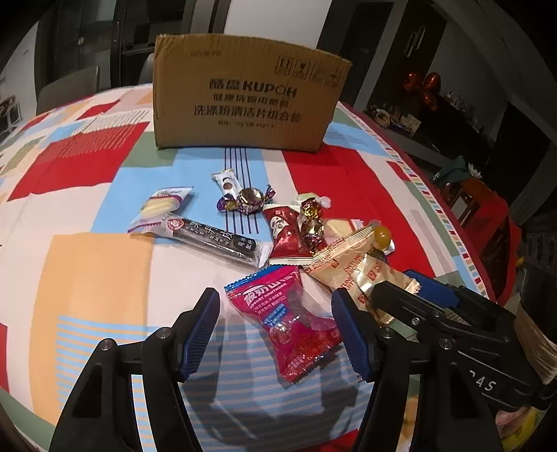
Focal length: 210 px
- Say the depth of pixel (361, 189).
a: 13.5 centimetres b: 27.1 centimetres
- b
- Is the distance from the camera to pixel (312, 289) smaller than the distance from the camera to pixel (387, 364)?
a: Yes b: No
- b
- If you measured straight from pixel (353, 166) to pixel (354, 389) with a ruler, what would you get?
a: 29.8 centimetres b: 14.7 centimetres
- a
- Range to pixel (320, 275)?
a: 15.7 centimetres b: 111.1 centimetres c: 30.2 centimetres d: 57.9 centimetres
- a
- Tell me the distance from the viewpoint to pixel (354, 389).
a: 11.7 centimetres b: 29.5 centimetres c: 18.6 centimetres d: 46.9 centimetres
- a
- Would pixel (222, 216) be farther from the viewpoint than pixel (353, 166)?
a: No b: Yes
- a
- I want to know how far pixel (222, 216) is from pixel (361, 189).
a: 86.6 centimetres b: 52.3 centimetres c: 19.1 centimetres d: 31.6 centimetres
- c
